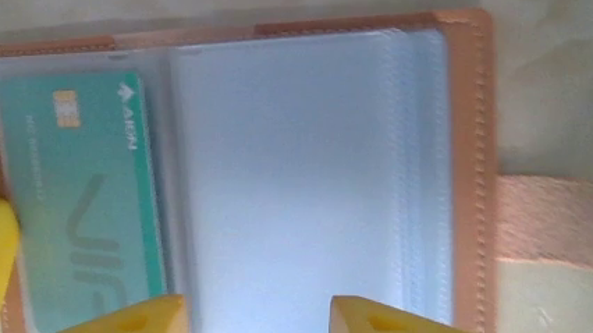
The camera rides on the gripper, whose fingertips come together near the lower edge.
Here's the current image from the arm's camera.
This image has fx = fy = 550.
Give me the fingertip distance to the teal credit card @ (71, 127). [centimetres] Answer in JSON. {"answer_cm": 9.5}
